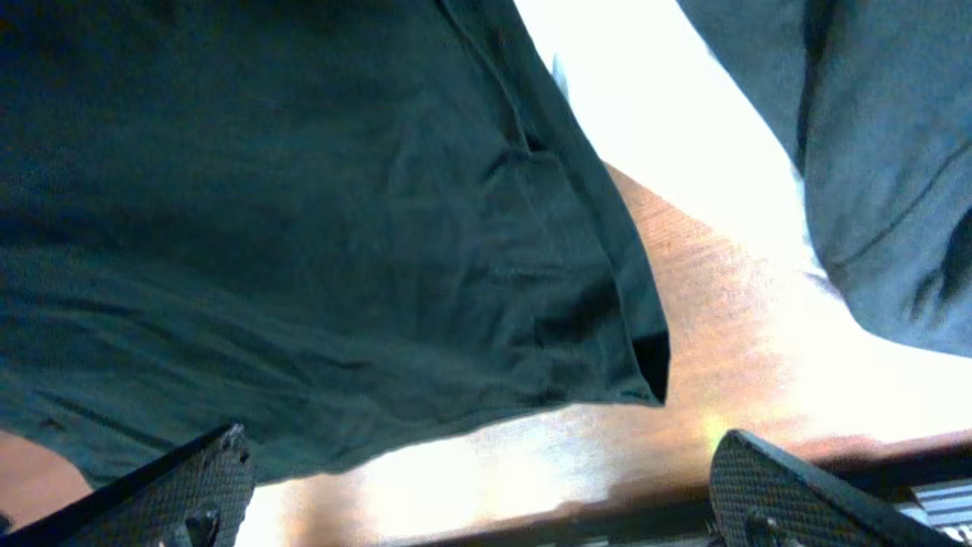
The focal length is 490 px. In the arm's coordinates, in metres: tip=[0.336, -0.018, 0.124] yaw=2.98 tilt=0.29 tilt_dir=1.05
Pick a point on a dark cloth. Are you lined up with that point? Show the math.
Dark cloth: at (322, 251)
Going straight down, the gripper lands at: (518, 146)
Offset right in the image ≈ -0.094 m
Offset up in the image ≈ -0.062 m
Image right, in the arm's axes = (cos(yaw), sin(yaw)) = (cos(2.98), sin(2.98)) = (-0.987, 0.161)
Image up, in the arm's axes = (-sin(yaw), cos(yaw)) = (-0.161, -0.987)
Move = offset right × image right + offset up × image up = -0.094 × (-0.987, 0.161) + (-0.062) × (-0.161, -0.987) = (0.103, 0.046) m
Target = tip + move = (0.336, -0.018) + (0.103, 0.046) = (0.439, 0.028) m
Length of the move = √(0.103² + 0.046²) = 0.113 m
Lined up (within 0.02 m)? 0.113 ≥ 0.02, so no
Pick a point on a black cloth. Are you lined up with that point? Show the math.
Black cloth: at (848, 69)
Going straight down, the gripper lands at: (518, 146)
Offset right in the image ≈ 0.102 m
Offset up in the image ≈ 0.038 m
Image right, in the arm's axes = (cos(yaw), sin(yaw)) = (cos(2.98), sin(2.98)) = (-0.987, 0.161)
Image up, in the arm's axes = (-sin(yaw), cos(yaw)) = (-0.161, -0.987)
Move = offset right × image right + offset up × image up = 0.102 × (-0.987, 0.161) + 0.038 × (-0.161, -0.987) = (-0.107, -0.021) m
Target = tip + move = (0.336, -0.018) + (-0.107, -0.021) = (0.229, -0.039) m
Length of the move = √((-0.107)² + (-0.021)²) = 0.109 m
Lined up (within 0.02 m)? 0.109 ≥ 0.02, so no
